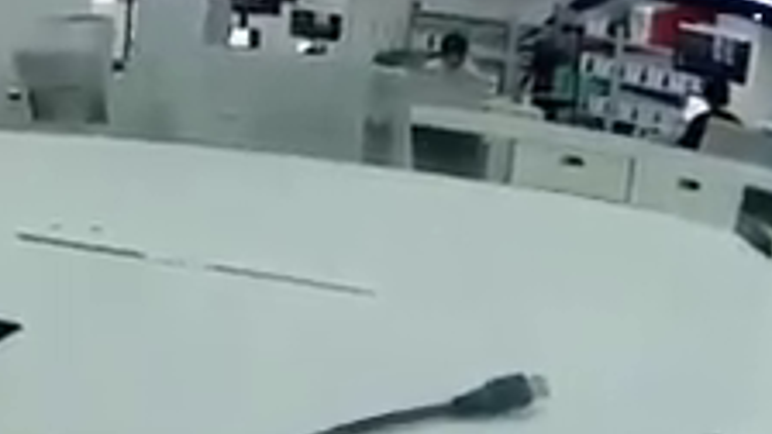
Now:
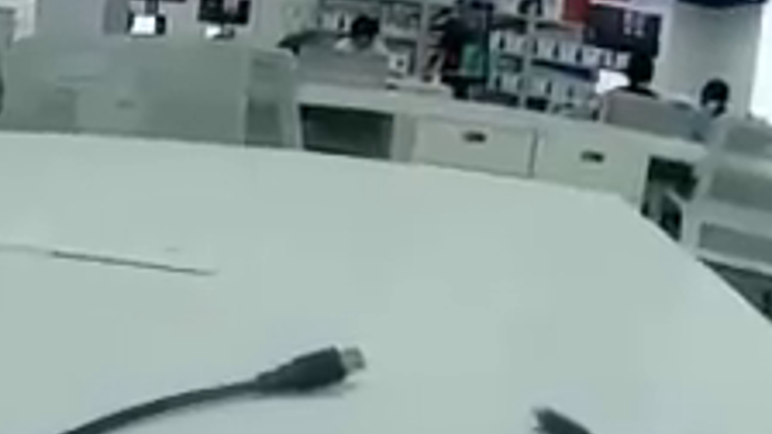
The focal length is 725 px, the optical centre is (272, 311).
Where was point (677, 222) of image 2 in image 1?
[771, 252]
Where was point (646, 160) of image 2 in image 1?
[740, 189]
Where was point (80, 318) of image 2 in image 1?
[252, 333]
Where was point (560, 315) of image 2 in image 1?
[700, 346]
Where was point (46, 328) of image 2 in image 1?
[220, 343]
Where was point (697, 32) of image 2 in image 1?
out of view
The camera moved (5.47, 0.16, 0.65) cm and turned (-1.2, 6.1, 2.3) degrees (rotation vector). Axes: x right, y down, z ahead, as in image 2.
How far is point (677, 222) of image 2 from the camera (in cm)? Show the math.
Same point in image 1: (771, 252)
Lens distortion: too large to triangulate
Depth: about 219.5 cm
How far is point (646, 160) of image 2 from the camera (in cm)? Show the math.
Same point in image 1: (740, 189)
Lens distortion: too large to triangulate
Depth: about 219.0 cm
